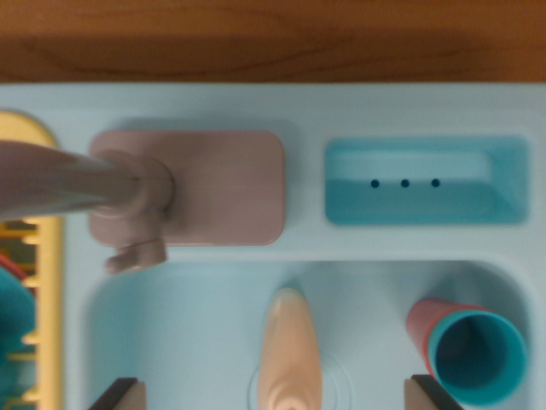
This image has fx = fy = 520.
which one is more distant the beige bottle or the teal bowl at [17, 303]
teal bowl
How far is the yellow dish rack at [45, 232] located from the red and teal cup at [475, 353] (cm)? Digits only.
21.5
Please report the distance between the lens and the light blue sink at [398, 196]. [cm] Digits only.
27.7
